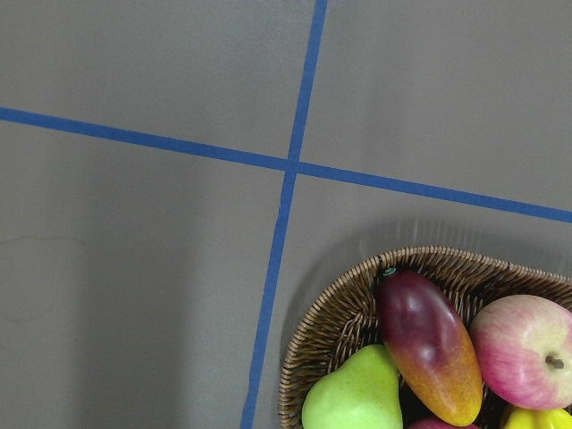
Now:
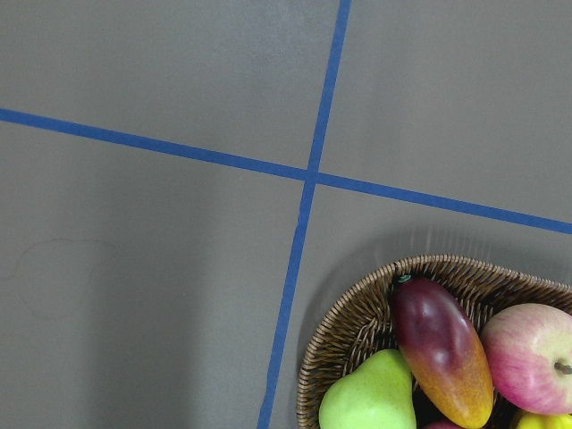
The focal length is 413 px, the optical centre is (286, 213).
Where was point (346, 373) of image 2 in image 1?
[331, 369]
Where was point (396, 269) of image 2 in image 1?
[380, 262]
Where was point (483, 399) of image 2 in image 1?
[472, 395]
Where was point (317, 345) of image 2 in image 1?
[299, 343]
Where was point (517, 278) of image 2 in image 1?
[507, 269]
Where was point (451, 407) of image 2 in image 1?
[439, 405]
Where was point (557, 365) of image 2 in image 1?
[548, 359]
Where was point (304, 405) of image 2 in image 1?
[286, 405]
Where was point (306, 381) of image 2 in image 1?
[287, 380]
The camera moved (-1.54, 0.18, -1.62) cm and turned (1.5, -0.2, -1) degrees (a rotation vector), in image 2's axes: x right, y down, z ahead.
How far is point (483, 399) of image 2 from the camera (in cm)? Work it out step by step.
Same point in image 1: (472, 395)
Lens distortion: small
Corrected for the turn = (472, 395) rotated by (-1.5, 0.2, 1) degrees = (473, 412)
Parallax in y = 412 - 399 = 13 px
Pixels from centre = 412 - 213 = 199 px
Depth = (focal length * move down - pixels from centre * move ahead) / parallax = (413 * 0.18 - 199 * (-1.62)) / 13 = (74.34 - (-322.38)) / 13 = 396.72 / 13 = 30.5 cm
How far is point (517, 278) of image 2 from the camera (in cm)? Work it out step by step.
Same point in image 1: (507, 269)
Lens distortion: small
Corrected for the turn = (507, 269) rotated by (-1.5, 0.2, 1) degrees = (509, 284)
Parallax in x = 509 - 517 = -8 px, too small to triangulate
Depth: about 34.4 cm
